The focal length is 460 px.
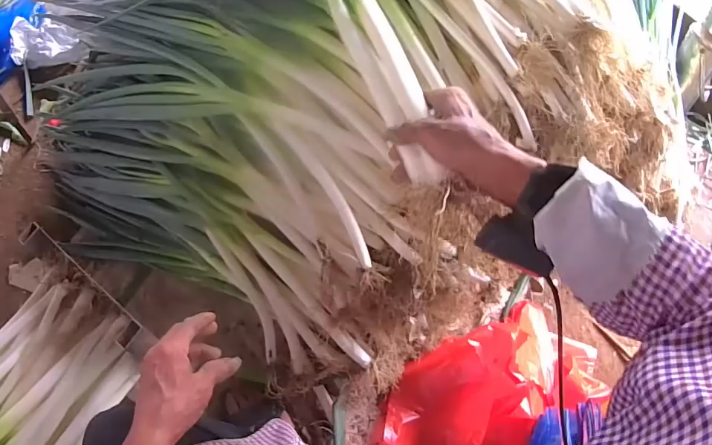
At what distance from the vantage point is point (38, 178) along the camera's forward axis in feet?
3.598

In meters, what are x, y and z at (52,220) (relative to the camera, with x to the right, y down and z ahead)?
(-0.808, 0.001, 1.028)

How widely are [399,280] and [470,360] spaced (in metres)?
0.264

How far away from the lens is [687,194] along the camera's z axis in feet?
3.636

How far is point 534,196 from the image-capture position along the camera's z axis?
34.5 centimetres

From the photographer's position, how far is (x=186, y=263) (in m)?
0.932

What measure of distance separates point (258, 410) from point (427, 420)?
1.086 ft

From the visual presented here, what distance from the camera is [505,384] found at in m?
0.780

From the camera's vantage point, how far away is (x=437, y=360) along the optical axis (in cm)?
84.0

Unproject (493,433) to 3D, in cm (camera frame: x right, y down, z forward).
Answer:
(27.0, 40.3, 78.5)

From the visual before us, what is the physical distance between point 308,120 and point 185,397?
472 millimetres

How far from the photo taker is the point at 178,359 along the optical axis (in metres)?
0.386

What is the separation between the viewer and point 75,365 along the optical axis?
1.913ft

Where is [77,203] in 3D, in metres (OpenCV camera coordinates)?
(-0.707, -0.043, 1.011)

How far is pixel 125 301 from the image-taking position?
0.920 metres
